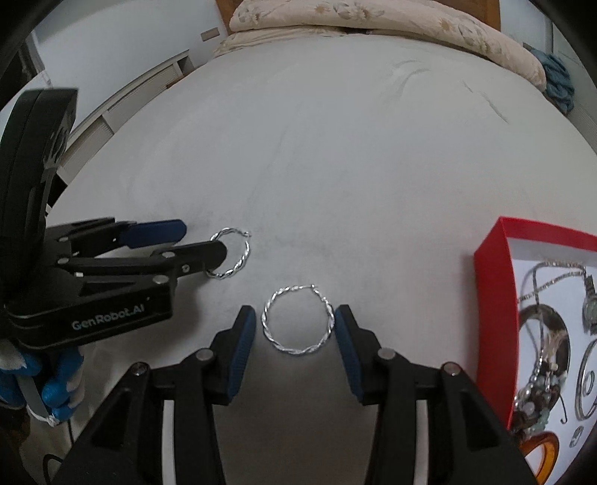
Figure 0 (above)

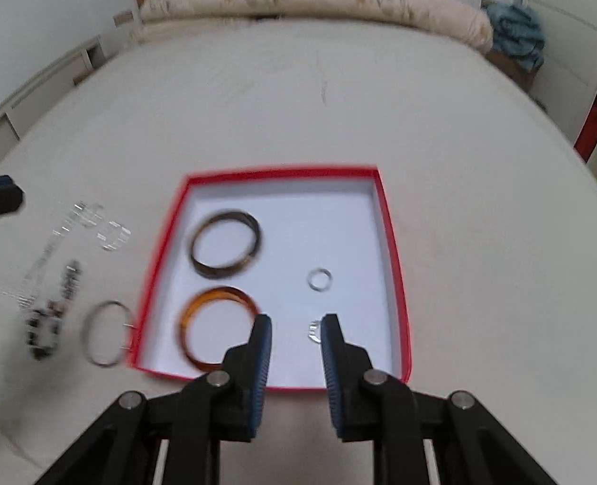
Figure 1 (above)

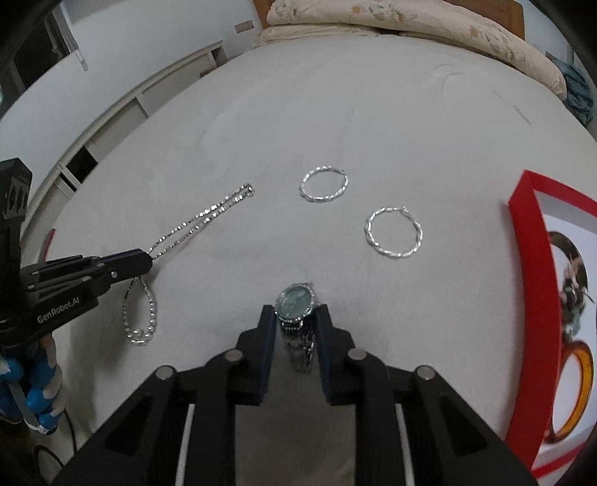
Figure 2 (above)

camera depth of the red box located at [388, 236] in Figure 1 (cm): 24.5
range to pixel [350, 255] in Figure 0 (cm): 13.3
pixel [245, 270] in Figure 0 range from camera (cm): 14.2
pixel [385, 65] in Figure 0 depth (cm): 32.4
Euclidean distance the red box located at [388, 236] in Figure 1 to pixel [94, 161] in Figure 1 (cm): 50.5
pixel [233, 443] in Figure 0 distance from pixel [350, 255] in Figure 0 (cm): 12.9
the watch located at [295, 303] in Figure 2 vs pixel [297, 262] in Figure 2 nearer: watch located at [295, 303] in Figure 2
